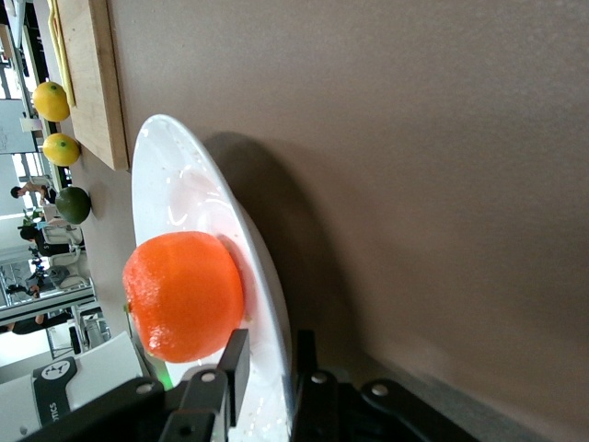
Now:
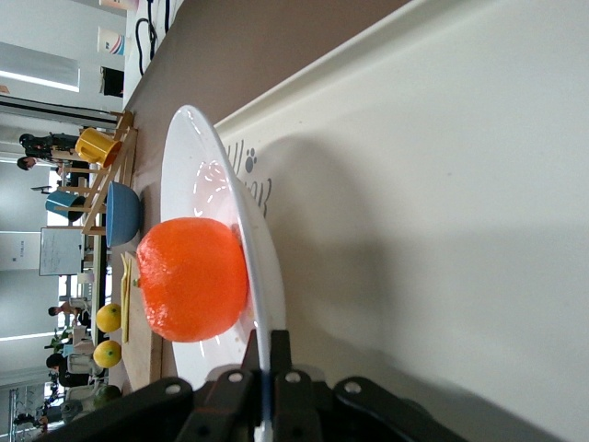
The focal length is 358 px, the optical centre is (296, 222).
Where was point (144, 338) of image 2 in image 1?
[88, 55]
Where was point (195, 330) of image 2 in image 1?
moved
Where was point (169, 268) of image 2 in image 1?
moved
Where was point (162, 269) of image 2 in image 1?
moved
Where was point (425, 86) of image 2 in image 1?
out of view
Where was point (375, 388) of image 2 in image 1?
on the gripper
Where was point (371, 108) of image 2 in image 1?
out of view
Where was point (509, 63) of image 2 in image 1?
out of view
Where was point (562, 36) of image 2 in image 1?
out of view
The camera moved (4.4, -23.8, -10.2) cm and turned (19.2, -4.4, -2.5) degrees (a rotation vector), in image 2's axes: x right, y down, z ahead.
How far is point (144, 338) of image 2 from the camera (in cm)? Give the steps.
In image 1: (88, 55)
Lens distortion: small
Without the rotation = (88, 55) rotated by (-19.2, 4.4, 2.5) degrees = (144, 182)
Shift in y = 182 - 338 = -156 px
Pixels from centre = 182 - 222 = -40 px
Depth = (focal length × move down - pixels from centre × move ahead) / shift = (358 × (-23.8) - (-40) × (-10.2)) / (-156) = (-8520.4 - 408) / (-156) = -8928.4 / (-156) = 57.2 cm
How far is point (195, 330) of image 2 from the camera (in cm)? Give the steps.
In image 1: it moved, so can't triangulate
Estimated depth ≈ 17.4 cm
